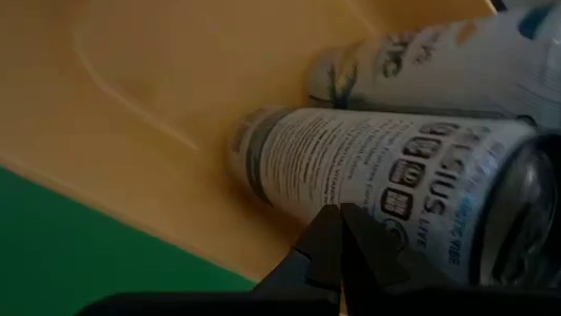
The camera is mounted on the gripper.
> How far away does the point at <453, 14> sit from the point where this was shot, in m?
I'd estimate 0.199 m.
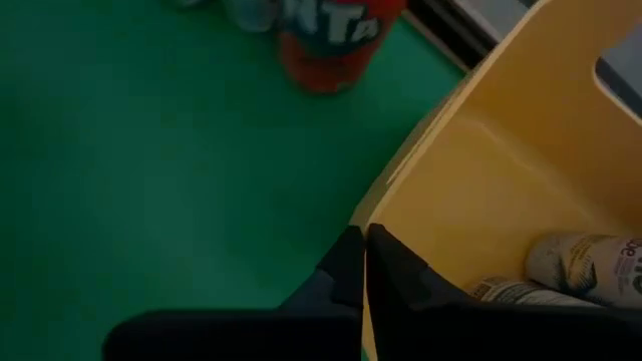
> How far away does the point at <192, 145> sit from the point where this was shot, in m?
I'd estimate 0.220 m.
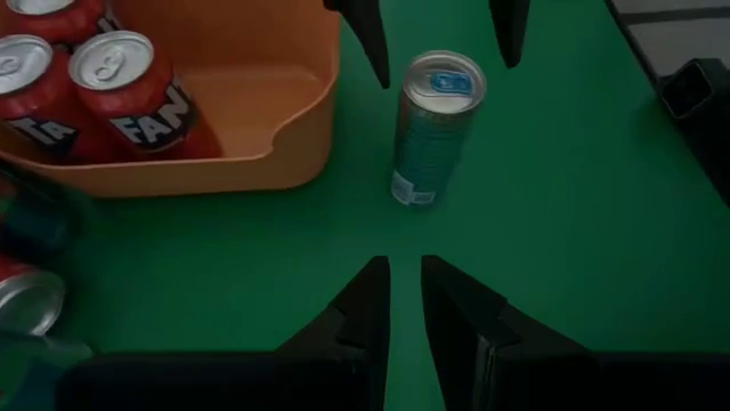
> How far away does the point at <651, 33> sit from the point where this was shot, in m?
I'd estimate 1.359 m.
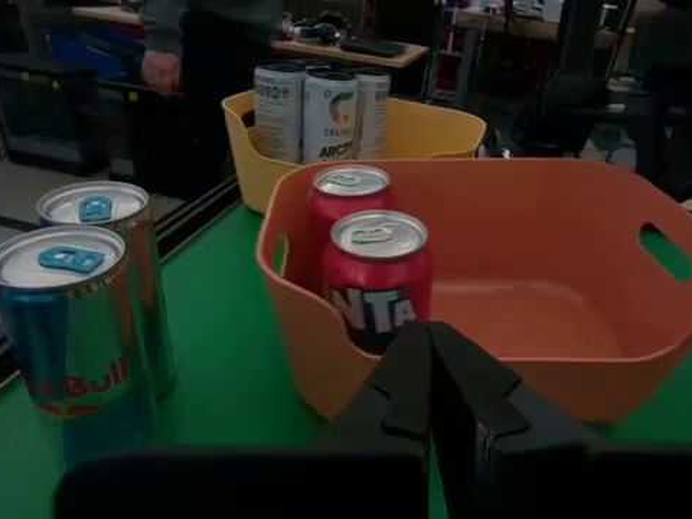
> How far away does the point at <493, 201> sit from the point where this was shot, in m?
I'd estimate 0.384 m.
